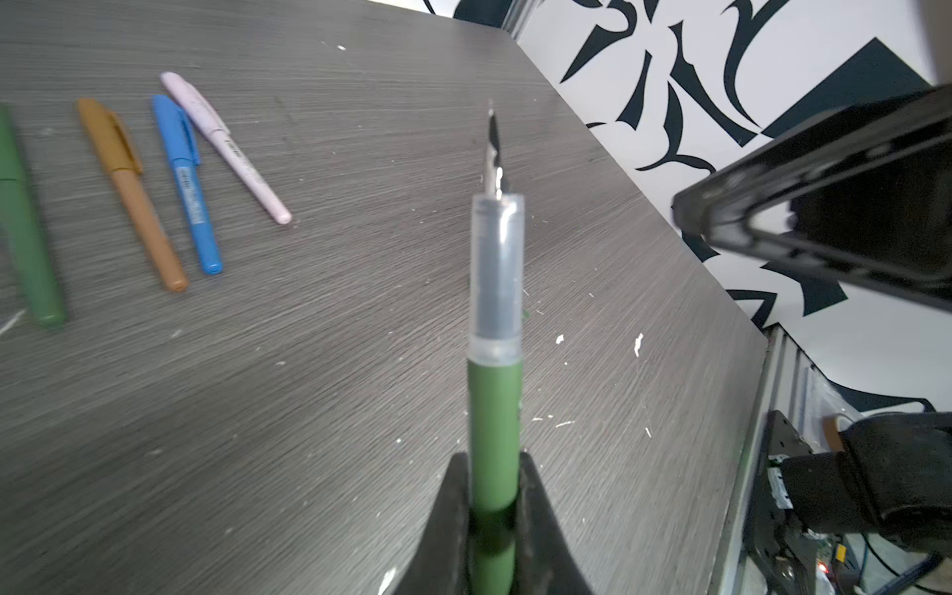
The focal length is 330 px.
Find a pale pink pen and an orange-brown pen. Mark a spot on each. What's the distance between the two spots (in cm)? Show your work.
Pale pink pen: pixel (186, 95), depth ≈ 24.8 cm
Orange-brown pen: pixel (110, 139), depth ≈ 20.9 cm
Difference in the image plane ≈ 4.8 cm
Depth difference = 24.8 - 20.9 = 3.9 cm
Straight-line distance = √(difference in the image plane² + depth difference²) = √(4.8² + 3.9²) = 6.2 cm
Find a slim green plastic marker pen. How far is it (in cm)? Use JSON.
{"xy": [494, 465], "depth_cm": 6.7}
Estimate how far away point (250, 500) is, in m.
0.17
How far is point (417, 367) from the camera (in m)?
0.24
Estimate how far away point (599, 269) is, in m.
0.41
